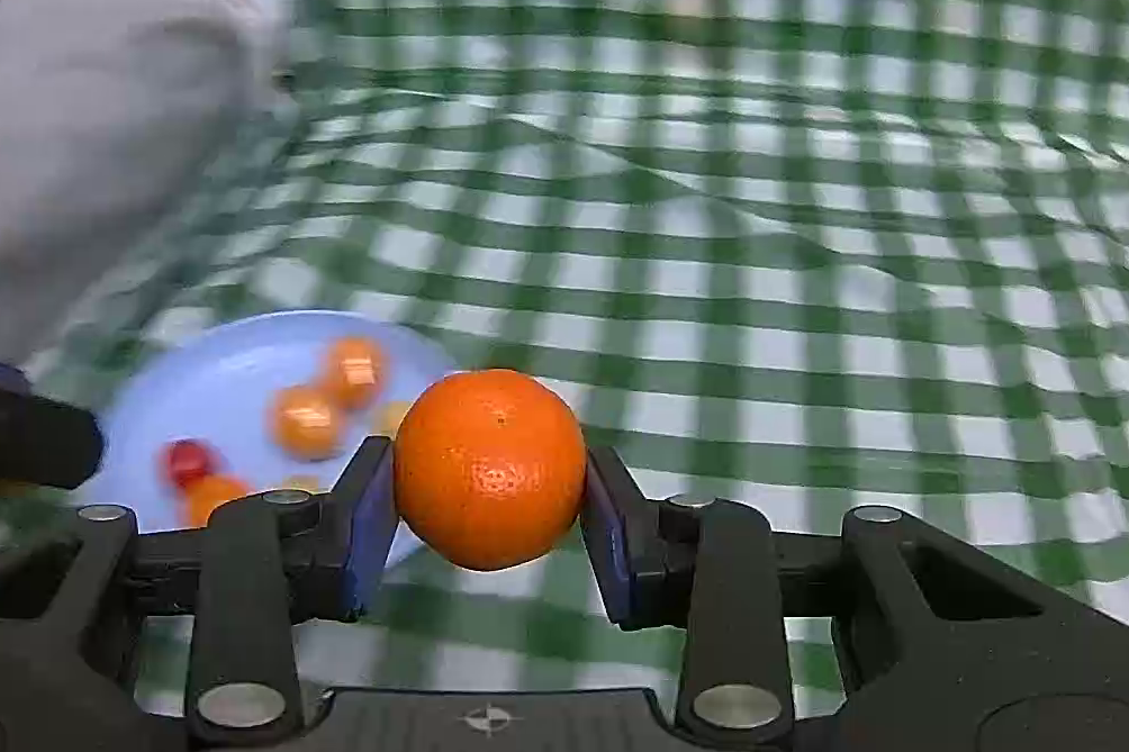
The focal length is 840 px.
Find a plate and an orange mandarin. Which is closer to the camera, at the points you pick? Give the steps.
Plate: pixel (229, 371), depth ≈ 47.1 cm
Orange mandarin: pixel (488, 468), depth ≈ 12.7 cm
Compare the depths: 12.7 < 47.1
Closer: orange mandarin
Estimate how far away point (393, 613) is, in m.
0.349
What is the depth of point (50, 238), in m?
0.489
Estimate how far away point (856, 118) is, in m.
0.657
